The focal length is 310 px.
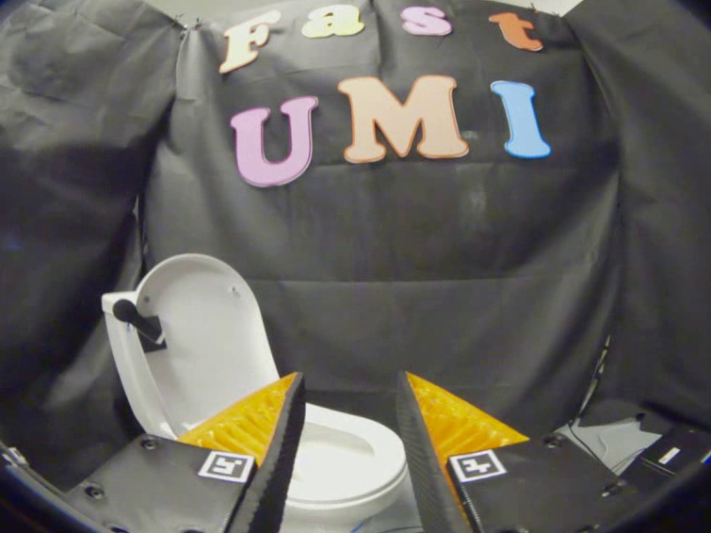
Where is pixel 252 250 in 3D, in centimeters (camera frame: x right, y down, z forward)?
(-30.0, -5.4, 86.7)

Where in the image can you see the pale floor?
[606, 443]

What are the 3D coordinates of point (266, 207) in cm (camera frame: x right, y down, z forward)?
(-25.6, -19.3, 85.1)

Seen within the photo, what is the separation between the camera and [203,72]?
0.828m

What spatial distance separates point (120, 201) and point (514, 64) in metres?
1.286

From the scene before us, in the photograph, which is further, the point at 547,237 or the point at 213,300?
the point at 547,237

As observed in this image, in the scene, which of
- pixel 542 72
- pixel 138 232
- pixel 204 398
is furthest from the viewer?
pixel 138 232

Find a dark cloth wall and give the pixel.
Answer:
(32, 217)

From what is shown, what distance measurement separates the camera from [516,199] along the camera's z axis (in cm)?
70.5

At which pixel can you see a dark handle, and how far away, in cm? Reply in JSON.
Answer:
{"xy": [136, 318], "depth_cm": 40.7}

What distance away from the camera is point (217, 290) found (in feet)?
2.028

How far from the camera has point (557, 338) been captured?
0.736 meters

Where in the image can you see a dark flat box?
(668,457)

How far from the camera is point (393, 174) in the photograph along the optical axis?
0.755 meters

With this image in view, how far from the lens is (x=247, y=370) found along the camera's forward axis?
0.651 metres

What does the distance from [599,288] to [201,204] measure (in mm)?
1258

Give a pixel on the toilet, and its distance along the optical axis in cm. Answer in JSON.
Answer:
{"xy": [337, 476], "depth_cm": 50.9}

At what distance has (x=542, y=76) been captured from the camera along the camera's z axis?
2.060 feet

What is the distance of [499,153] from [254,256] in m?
0.754

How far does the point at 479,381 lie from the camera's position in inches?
31.22

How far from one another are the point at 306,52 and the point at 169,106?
1.777 ft
